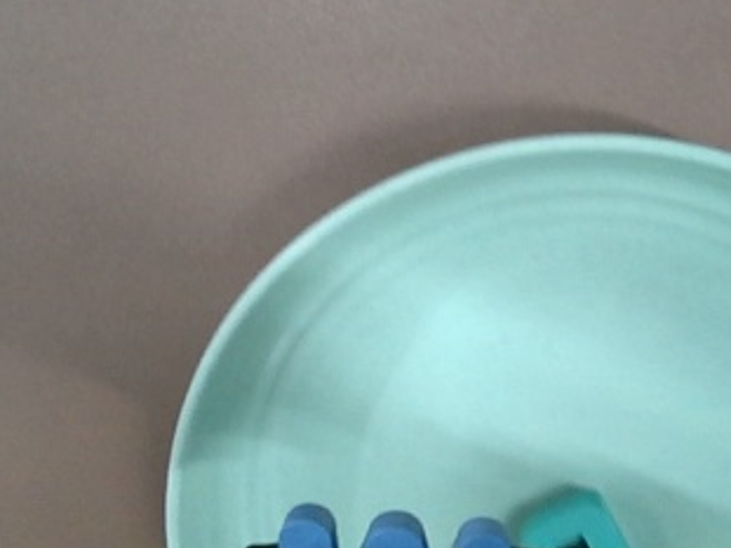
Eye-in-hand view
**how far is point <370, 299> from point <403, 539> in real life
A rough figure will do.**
Approximately 0.08 m

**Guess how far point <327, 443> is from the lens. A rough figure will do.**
Approximately 0.23 m

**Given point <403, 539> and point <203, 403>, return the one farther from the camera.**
Point <203, 403>

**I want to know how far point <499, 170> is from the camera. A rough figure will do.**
Approximately 0.20 m

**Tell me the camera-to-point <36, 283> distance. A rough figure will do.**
Approximately 0.25 m

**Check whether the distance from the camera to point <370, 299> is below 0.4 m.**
Yep

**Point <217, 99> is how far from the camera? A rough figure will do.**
Approximately 0.23 m

